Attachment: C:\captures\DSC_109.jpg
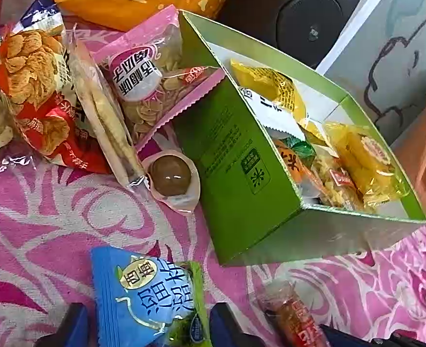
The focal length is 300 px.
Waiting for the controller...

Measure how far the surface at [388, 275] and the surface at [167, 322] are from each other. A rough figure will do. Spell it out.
Two hundred eighty-nine millimetres.
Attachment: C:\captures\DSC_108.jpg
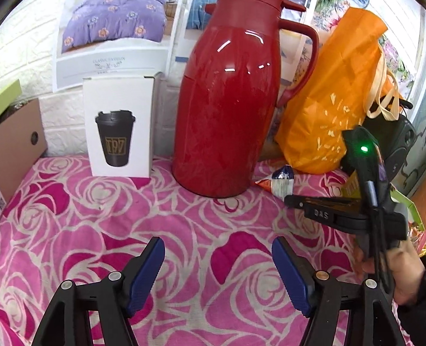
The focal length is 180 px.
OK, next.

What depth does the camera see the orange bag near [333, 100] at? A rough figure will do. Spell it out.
Two hundred thirty-seven millimetres.
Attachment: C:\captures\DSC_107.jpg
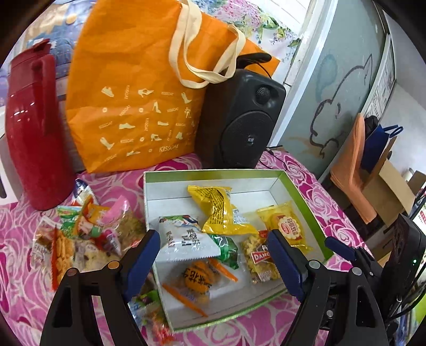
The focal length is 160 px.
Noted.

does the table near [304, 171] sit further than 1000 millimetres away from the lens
No.
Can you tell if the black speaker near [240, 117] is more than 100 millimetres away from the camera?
Yes.
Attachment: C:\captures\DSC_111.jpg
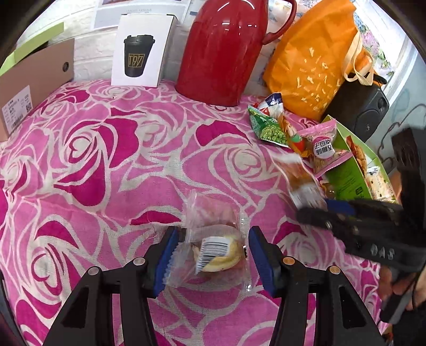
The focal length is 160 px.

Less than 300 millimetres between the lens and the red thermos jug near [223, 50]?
Yes.
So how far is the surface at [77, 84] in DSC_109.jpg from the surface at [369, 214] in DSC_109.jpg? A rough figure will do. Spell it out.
One hundred seventy-eight millimetres.
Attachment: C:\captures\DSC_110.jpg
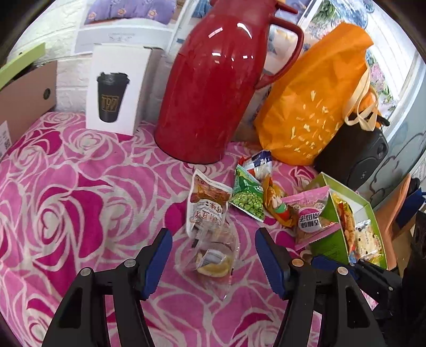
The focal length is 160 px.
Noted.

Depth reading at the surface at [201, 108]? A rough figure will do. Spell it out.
Two hundred four millimetres.
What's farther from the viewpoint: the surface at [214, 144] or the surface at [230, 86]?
The surface at [214, 144].
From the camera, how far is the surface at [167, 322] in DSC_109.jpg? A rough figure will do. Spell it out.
One hundred three millimetres.
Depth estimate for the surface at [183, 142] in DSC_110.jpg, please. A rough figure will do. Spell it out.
Two hundred thirty-four millimetres.
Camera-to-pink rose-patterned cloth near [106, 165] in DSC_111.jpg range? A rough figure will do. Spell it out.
One hundred thirty millimetres.
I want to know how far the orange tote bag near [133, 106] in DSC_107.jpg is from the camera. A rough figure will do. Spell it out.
Two hundred twenty millimetres.
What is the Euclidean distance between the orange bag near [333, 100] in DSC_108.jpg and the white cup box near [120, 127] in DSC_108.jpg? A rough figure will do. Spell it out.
Three hundred twenty-two millimetres.
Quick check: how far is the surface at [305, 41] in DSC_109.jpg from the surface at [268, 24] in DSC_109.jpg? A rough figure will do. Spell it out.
Fifty-seven millimetres.
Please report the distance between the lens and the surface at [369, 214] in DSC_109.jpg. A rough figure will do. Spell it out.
One hundred seventy millimetres.
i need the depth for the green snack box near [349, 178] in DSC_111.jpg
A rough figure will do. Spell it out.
One hundred ninety-three millimetres.
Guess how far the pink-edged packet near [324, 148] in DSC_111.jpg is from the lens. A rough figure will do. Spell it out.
Two hundred five millimetres.
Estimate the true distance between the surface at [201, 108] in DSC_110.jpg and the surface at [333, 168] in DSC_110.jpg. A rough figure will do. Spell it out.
Three hundred fifty-seven millimetres.
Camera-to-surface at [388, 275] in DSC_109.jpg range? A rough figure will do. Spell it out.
Two hundred eighty-three millimetres.
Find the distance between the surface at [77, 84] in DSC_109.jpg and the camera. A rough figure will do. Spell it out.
One hundred eighteen millimetres.
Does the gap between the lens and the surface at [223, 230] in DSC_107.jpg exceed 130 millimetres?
Yes.
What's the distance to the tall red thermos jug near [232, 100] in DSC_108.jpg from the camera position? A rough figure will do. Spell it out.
One hundred ninety-seven millimetres.
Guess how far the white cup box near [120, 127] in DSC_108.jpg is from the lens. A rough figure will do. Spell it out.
Two hundred nine millimetres.
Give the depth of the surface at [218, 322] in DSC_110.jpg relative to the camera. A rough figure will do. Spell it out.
One hundred nineteen millimetres.
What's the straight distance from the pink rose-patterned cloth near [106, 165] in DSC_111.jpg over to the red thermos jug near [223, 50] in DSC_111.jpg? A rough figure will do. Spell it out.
Two hundred thirty-seven millimetres.
